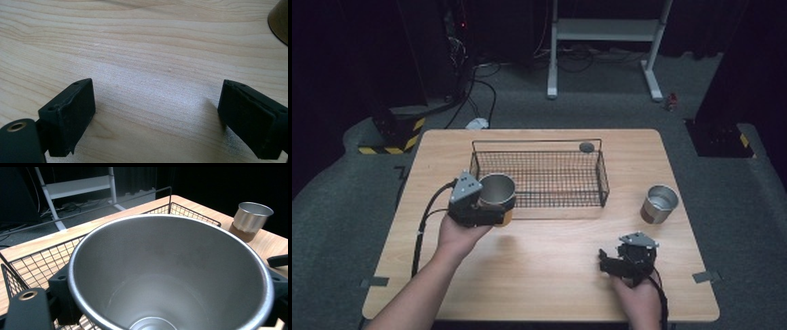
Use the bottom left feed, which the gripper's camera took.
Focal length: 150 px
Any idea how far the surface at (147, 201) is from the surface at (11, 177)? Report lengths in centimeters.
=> 146.7 centimeters
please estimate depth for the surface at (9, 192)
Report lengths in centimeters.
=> 118.6 centimeters
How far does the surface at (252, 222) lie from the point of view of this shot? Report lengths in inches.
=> 14.2 inches
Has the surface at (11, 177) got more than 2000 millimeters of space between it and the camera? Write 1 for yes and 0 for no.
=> 0
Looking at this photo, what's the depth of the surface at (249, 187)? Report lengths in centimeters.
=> 85.4 centimeters
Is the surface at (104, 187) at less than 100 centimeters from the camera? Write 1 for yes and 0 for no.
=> 0
